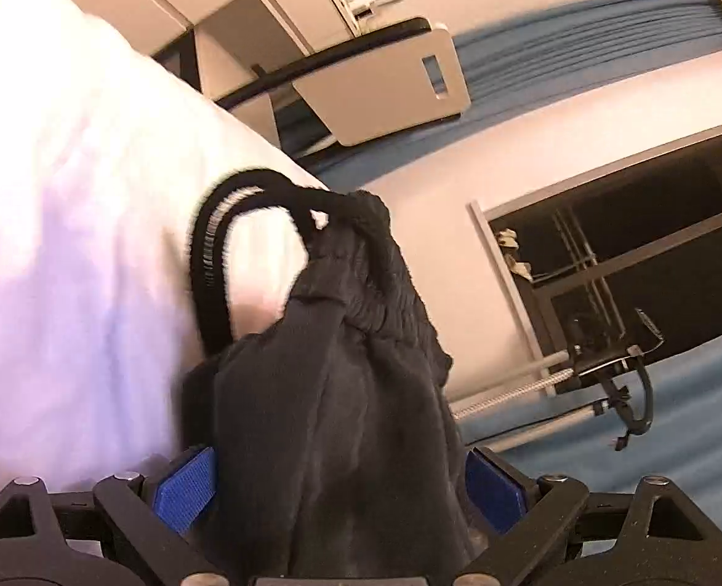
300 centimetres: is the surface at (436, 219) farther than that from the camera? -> No.
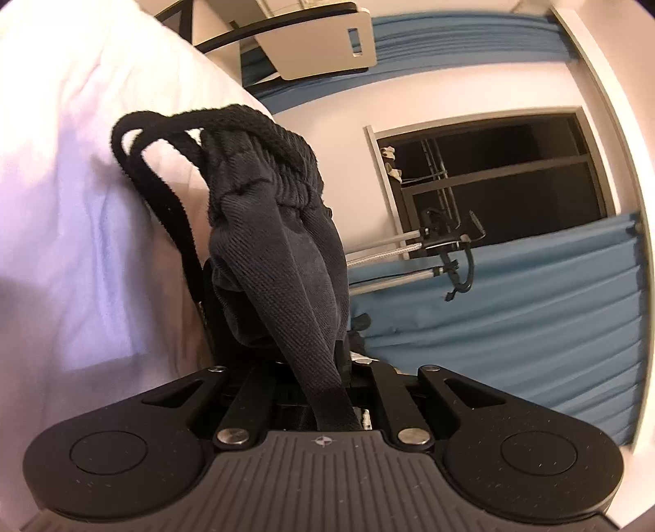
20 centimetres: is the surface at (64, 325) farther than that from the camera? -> No.
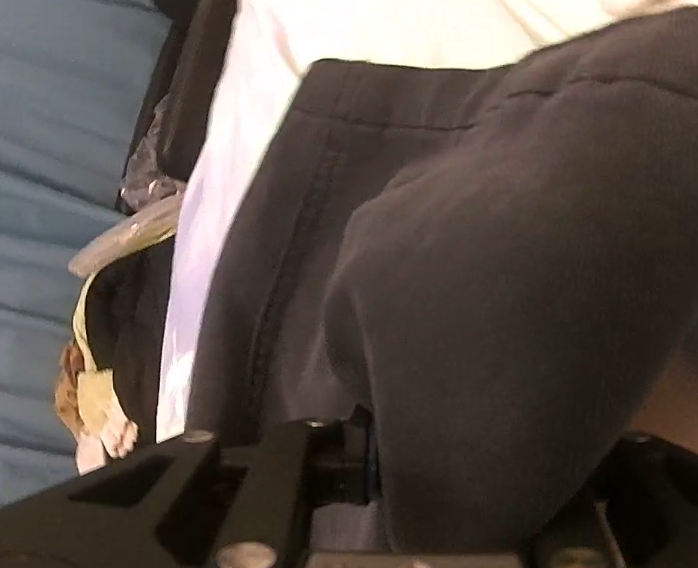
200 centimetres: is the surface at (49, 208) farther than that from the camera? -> No.
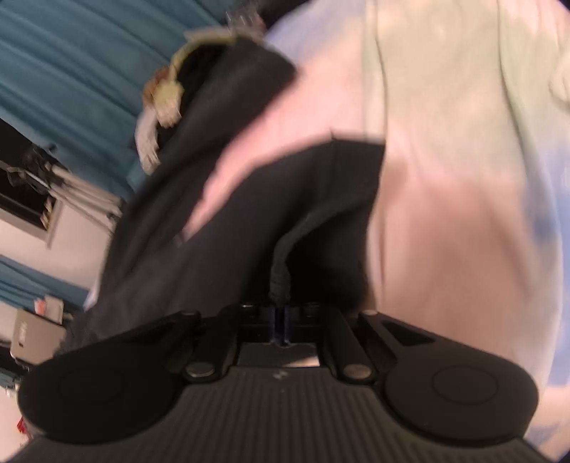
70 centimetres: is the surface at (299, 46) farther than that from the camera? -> No.
